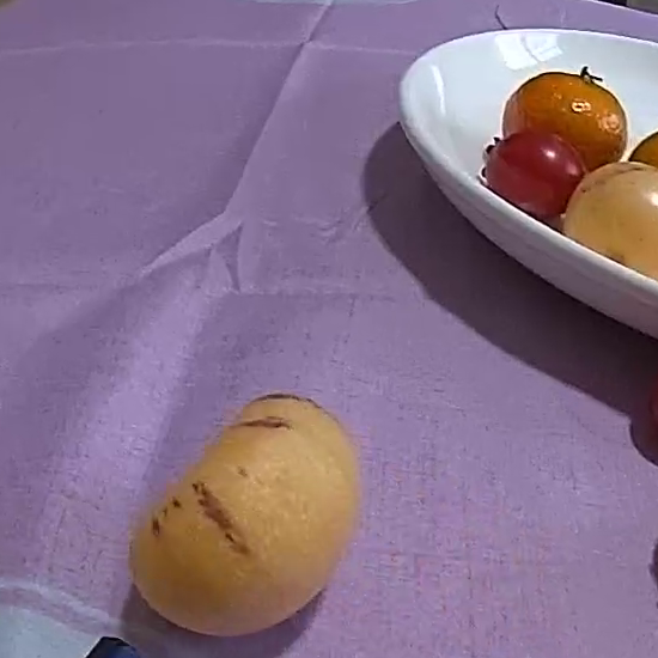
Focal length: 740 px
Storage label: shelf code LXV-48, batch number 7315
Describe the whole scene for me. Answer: A creased purple cloth covers a table. A yellowish fruit with dark streaks lies on it near the bottom, and a white bowl at the upper right holds orange fruit, a shiny red fruit and a pale yellow fruit.
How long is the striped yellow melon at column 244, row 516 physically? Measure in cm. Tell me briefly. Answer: 4.9 centimetres or so.
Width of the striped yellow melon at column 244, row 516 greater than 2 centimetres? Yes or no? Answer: Yes
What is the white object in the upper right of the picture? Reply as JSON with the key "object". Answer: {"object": "bowl"}
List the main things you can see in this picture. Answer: Yellow striped fruits, orange fruits, red fruit, white bowl, purple cloth
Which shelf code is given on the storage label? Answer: The shelf code is LXV-48.
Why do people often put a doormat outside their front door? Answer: It lets people wipe dirt and water off their shoes before they come inside.
